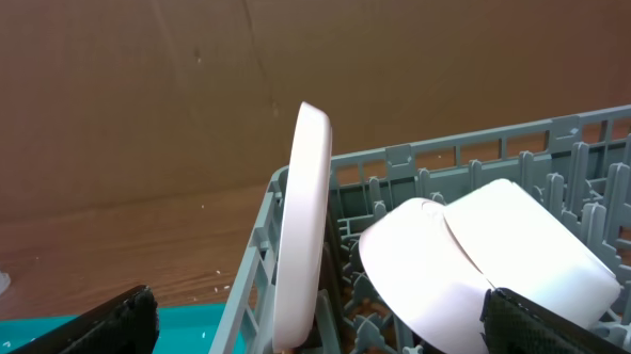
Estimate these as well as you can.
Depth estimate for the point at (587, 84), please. 53.8 centimetres.
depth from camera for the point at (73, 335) 6.6 centimetres.
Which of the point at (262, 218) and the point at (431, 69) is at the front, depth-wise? The point at (262, 218).
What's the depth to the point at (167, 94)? 60.6 centimetres.
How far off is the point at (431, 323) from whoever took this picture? 20.1 centimetres.
